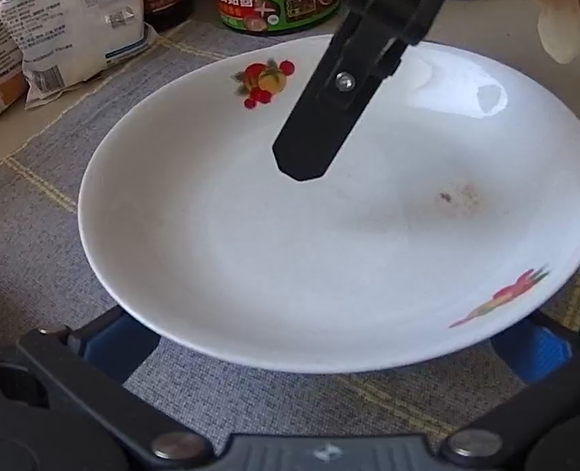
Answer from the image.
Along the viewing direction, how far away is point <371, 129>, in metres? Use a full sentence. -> The camera is separated from point <371, 129> by 0.206 metres.
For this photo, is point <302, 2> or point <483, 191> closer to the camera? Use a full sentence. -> Weighing point <302, 2> against point <483, 191> for camera distance, the nearer is point <483, 191>.
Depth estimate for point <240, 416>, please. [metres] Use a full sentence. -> Point <240, 416> appears at a camera distance of 0.176 metres.
